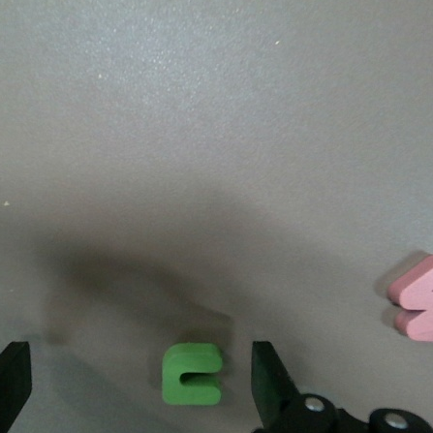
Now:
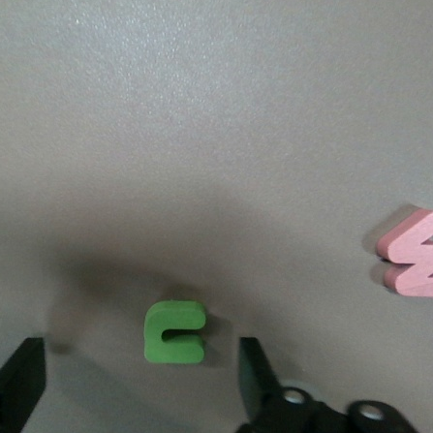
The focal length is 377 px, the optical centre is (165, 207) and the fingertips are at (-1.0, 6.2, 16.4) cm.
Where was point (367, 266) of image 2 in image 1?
[379, 309]
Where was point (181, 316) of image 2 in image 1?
[198, 359]
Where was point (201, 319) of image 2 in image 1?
[218, 362]
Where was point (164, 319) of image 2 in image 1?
[182, 362]
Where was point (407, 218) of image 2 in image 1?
[418, 264]
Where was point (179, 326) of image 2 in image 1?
[197, 370]
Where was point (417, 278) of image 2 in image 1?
[428, 323]
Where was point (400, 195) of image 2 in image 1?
[412, 241]
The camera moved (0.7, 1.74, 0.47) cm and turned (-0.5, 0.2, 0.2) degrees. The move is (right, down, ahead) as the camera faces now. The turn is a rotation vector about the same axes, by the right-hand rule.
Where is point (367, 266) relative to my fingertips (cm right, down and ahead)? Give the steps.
Match in image 1: (379, 309)
Lens distortion: small
With the camera's turn undone = (379, 309) rotated by (0.5, -0.2, -0.2) degrees = (377, 305)
Disparity in y = 305 - 266 = 39 px
Pixels from centre = 305 - 207 = 98 px
Depth = (focal length * move down - pixels from centre * move ahead) / disparity = (377 * 1.74 - 98 * 0.47) / 39 = (655.98 - 46.06) / 39 = 609.92 / 39 = 15.6 cm
Right of the camera = (x - centre x) * depth / focal length = (367 - 165) * 15.6 / 377 = 8.4 cm
Down from the camera = (y - centre y) * depth / focal length = (266 - 207) * 15.6 / 377 = 2.4 cm
From the fingertips = (right, down, depth) - fingertips = (8.4, 2.4, 15.6) - (-1.0, 6.2, 16.4) = (9.4, -3.8, -0.8) cm
Between the fingers? no
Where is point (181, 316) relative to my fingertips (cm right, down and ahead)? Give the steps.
Match in image 1: (198, 359)
Lens distortion: small
With the camera's turn undone = (198, 359) rotated by (0.5, -0.2, -0.2) degrees = (197, 355)
Disparity in y = 355 - 316 = 39 px
Pixels from centre = 355 - 207 = 148 px
Depth = (focal length * move down - pixels from centre * move ahead) / disparity = (377 * 1.74 - 148 * 0.47) / 39 = (655.98 - 69.56) / 39 = 586.42 / 39 = 15.0 cm
Right of the camera = (x - centre x) * depth / focal length = (181 - 165) * 15.0 / 377 = 0.6 cm
Down from the camera = (y - centre y) * depth / focal length = (316 - 207) * 15.0 / 377 = 4.3 cm
From the fingertips = (right, down, depth) - fingertips = (0.6, 4.3, 15.0) - (-1.0, 6.2, 16.4) = (1.6, -1.9, -1.4) cm
Between the fingers? no
